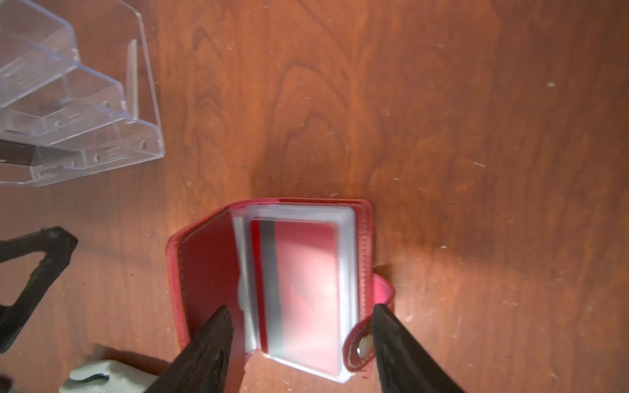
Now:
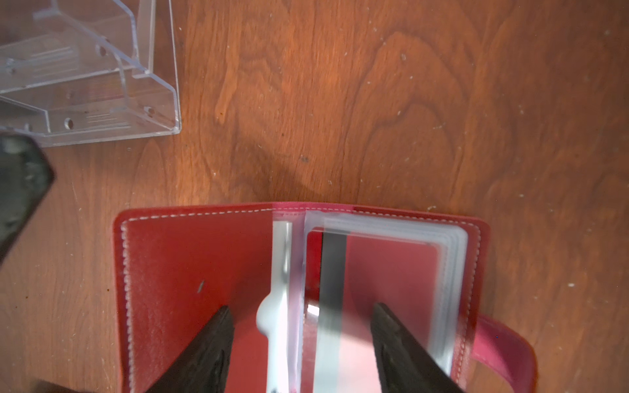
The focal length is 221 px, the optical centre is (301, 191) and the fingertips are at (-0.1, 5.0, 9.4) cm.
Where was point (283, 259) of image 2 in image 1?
[241, 246]
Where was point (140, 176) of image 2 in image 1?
[143, 190]
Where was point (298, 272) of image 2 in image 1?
[250, 254]
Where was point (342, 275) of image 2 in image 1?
[275, 252]
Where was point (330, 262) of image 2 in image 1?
[266, 242]
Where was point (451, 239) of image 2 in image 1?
[343, 217]
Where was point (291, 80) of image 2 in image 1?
[229, 110]
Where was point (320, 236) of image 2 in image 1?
[257, 223]
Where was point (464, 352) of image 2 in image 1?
[366, 305]
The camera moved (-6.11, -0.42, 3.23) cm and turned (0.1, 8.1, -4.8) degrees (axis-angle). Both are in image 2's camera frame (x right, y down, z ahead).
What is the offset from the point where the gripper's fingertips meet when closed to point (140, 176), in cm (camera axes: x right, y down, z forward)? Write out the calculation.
Same point in image 1: (143, 190)
Lens distortion: small
Without the rotation = (143, 190) rotated by (-0.1, -8.1, 4.8) degrees = (91, 174)
Disparity in x = 91 - 140 = -49 px
Pixels from centre = 91 - 301 = -210 px
Depth = (focal length * move right - pixels from centre * move ahead) / disparity = (221 * (-6.11) - (-210) * 3.23) / (-49) = (-1350.31 - (-678.3)) / (-49) = -672.01 / (-49) = 13.7 cm
Right of the camera = (x - centre x) * depth / focal length = (140 - 301) * 13.7 / 221 = -10.0 cm
Down from the camera = (y - centre y) * depth / focal length = (176 - 191) * 13.7 / 221 = -0.9 cm
From the fingertips = (right, down, depth) - fingertips = (-10.0, -0.9, 13.7) - (-0.1, 5.0, 9.4) = (-9.9, -5.9, 4.3) cm
Is that point where the fingertips would close? no
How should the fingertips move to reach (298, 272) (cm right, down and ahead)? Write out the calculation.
Same point in image 1: (250, 254)
Lens distortion: small
Without the rotation = (250, 254) rotated by (-0.1, -8.1, 4.8) degrees = (210, 251)
Disparity in x = 210 - 298 = -88 px
Pixels from centre = 210 - 301 = -91 px
Depth = (focal length * move right - pixels from centre * move ahead) / disparity = (221 * (-6.11) - (-91) * 3.23) / (-88) = (-1350.31 - (-293.93)) / (-88) = -1056.38 / (-88) = 12.0 cm
Right of the camera ≈ -0.2 cm
Down from the camera ≈ 4.1 cm
From the fingertips = (right, down, depth) - fingertips = (-0.2, 4.1, 12.0) - (-0.1, 5.0, 9.4) = (-0.1, -0.9, 2.6) cm
Is that point where the fingertips would close? no
